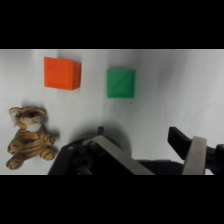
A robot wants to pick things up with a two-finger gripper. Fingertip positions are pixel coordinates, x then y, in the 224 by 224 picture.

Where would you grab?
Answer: [[102, 84], [137, 84]]

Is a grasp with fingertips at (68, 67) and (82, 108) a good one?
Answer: No

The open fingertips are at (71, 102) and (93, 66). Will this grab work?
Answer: No

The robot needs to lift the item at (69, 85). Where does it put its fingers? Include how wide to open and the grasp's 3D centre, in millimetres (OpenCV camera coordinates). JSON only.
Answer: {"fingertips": [[55, 92], [75, 54]], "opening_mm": 89, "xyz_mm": [-98, -81, 250]}

